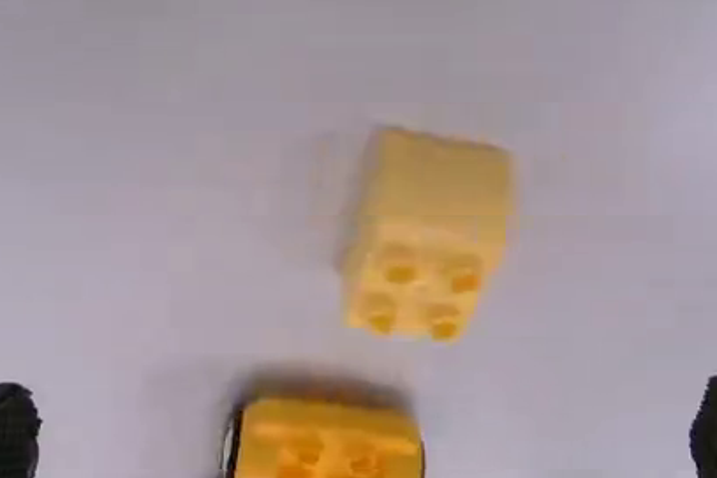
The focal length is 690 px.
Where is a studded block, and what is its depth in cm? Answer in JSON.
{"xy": [428, 231], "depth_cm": 15.7}
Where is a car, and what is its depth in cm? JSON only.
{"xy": [321, 468], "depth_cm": 19.9}
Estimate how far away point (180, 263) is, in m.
0.18
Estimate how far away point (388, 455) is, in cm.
20.3
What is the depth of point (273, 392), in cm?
21.1
